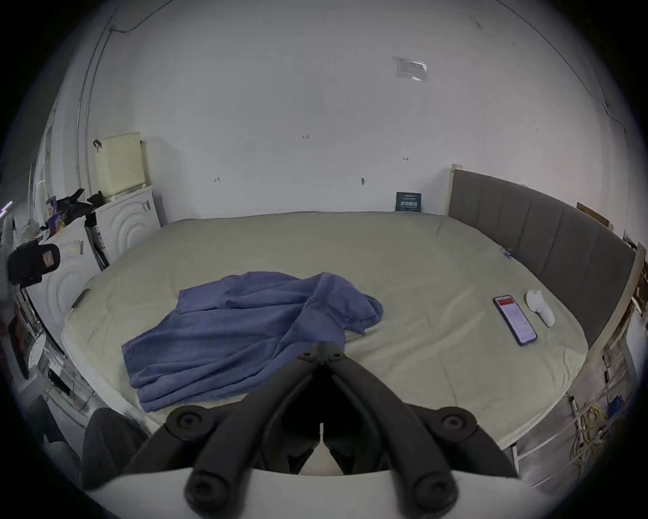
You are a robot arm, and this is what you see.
The spot at column 369, row 254 has a depth from the camera of 63.3 cm.
The depth at the spot at column 484, row 312 is 35.6 cm.
Seen from the camera, of the spot at column 246, row 207 and the spot at column 179, row 357 the further one is the spot at column 246, row 207.
The camera's distance to the spot at column 186, row 154 comes out to 102.7 cm.
The actual distance between the spot at column 186, row 154 and the spot at column 292, row 140 is close to 82.0 cm.
From the viewpoint of this photo, the spot at column 469, row 245 is 63.8 cm away.
The range from the camera to the spot at column 292, row 140 is 100.5 cm.
